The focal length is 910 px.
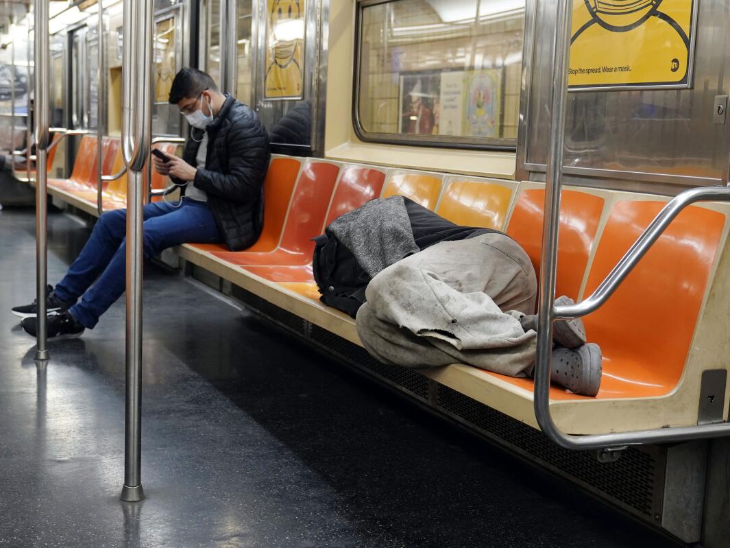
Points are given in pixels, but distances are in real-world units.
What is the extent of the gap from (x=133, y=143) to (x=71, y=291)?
233 cm

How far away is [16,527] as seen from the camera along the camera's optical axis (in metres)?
2.43

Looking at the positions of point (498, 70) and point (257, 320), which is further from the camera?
point (257, 320)

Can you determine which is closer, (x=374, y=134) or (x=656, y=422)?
(x=656, y=422)

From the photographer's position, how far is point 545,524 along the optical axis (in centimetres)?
258

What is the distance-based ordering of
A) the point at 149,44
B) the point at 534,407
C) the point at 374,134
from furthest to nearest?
the point at 374,134
the point at 149,44
the point at 534,407

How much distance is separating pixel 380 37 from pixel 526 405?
9.97ft

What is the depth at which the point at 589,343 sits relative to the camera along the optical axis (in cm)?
235

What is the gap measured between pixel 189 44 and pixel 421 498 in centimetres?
487

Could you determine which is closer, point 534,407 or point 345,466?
point 534,407

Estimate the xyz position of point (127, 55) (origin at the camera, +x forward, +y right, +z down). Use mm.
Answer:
(2580, -672, -618)

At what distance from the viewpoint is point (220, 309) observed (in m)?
5.56

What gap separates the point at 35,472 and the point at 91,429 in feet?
1.43

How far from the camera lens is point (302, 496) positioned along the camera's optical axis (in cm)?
271

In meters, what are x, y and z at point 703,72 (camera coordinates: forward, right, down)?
(2.56, 0.95, -0.57)

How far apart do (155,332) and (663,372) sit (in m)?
3.10

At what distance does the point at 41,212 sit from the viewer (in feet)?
13.2

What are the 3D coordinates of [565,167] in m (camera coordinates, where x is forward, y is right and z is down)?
(3.13, 0.69, -0.36)

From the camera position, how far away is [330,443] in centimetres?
319

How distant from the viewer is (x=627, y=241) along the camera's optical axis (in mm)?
2645

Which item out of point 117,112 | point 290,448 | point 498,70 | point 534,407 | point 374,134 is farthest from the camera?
point 117,112

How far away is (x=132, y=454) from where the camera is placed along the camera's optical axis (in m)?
2.63

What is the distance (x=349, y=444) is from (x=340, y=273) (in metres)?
0.60
